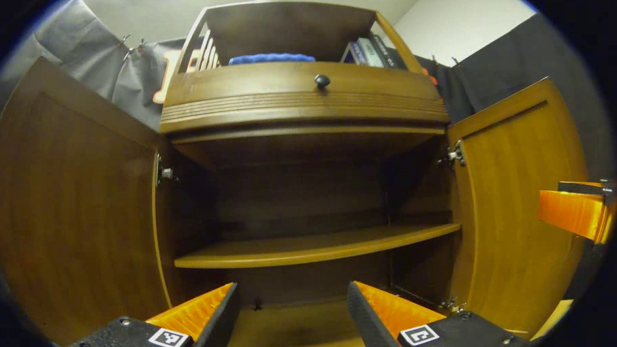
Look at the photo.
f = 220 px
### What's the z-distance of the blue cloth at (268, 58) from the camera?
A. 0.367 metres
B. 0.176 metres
A

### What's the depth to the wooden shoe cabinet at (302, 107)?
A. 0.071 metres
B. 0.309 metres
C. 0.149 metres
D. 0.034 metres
B

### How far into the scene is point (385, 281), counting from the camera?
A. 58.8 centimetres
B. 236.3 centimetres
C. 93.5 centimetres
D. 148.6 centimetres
A

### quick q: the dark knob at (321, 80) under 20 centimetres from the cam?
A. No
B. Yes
A

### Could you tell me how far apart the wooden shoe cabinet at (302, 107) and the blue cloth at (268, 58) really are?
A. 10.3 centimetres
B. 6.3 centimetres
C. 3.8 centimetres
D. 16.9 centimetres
D

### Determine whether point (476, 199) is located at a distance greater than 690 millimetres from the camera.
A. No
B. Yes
A

